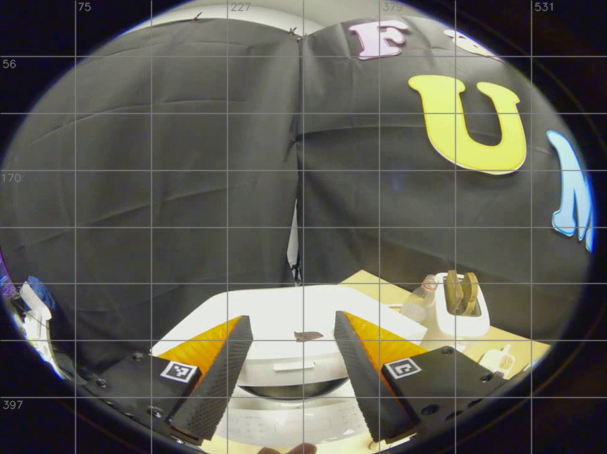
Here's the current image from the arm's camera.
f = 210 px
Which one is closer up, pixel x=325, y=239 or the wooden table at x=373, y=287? wooden table at x=373, y=287
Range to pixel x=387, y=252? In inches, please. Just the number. 24.5
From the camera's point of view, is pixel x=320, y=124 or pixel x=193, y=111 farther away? pixel x=320, y=124
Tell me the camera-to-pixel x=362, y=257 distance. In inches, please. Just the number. 27.6
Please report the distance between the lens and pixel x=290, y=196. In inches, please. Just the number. 31.4
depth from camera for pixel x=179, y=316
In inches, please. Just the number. 24.5
